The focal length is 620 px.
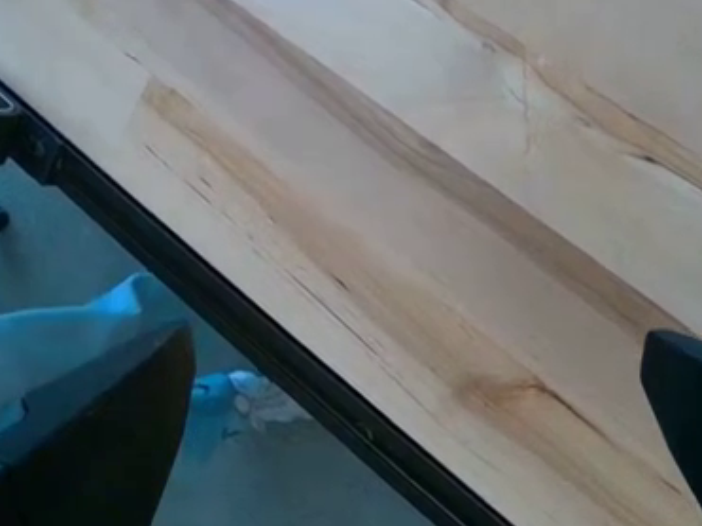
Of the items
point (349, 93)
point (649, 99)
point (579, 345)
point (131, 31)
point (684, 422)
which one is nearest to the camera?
point (684, 422)

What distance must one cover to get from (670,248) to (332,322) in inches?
4.86

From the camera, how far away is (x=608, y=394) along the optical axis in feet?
0.67

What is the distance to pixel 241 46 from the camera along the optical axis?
0.787ft

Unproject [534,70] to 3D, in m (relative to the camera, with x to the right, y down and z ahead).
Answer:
(0.060, -0.063, 0.196)

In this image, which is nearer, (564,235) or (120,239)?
(564,235)

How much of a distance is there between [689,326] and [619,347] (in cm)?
2.2

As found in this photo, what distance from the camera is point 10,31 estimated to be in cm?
28.9

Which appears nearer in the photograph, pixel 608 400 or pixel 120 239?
pixel 608 400

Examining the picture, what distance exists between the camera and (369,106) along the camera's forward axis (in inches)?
8.73

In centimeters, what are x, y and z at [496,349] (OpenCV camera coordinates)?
(5.2, 3.0, 21.6)

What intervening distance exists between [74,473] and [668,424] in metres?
0.09

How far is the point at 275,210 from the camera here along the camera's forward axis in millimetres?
245

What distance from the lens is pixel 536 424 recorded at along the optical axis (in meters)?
0.21

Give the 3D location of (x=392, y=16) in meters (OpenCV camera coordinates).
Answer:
(0.015, -0.087, 0.213)

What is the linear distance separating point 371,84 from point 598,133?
80 mm

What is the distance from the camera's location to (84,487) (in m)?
0.07

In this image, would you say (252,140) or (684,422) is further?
(252,140)

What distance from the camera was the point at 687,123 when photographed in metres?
0.18

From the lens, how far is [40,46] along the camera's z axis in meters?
0.28

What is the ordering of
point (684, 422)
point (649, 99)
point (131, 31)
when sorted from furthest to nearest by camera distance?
1. point (131, 31)
2. point (649, 99)
3. point (684, 422)

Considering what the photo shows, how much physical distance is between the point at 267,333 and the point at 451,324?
79 mm

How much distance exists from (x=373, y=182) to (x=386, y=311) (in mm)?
48
